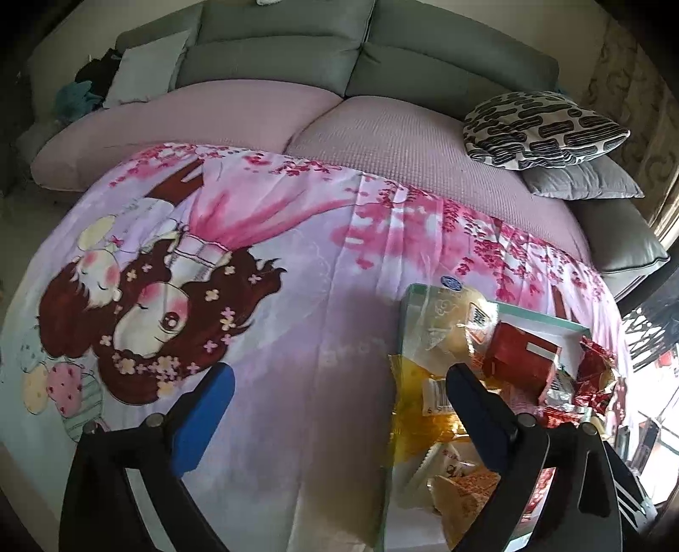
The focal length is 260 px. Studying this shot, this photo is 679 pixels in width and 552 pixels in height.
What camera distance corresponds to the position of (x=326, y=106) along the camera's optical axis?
628mm

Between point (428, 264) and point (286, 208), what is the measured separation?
17.4 centimetres

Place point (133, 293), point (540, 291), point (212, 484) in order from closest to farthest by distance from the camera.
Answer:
point (212, 484)
point (133, 293)
point (540, 291)

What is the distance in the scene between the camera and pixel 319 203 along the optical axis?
301 mm

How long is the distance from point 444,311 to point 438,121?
0.627 meters

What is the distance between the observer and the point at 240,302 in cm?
21.8

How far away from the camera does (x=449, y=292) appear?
186 millimetres

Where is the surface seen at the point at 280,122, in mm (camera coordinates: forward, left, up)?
(480, 128, 375)

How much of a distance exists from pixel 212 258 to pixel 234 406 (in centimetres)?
14.5

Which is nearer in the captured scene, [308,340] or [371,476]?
[371,476]

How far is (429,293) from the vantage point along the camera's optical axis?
7.55 inches

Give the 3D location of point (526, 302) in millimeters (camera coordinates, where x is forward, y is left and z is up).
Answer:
(266, -237, -13)

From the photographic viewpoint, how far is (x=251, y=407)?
6.80 inches

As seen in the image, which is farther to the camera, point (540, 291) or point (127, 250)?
point (540, 291)

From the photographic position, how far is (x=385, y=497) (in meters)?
0.133

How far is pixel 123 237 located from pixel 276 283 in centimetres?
20.6

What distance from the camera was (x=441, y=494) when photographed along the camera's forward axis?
0.366ft
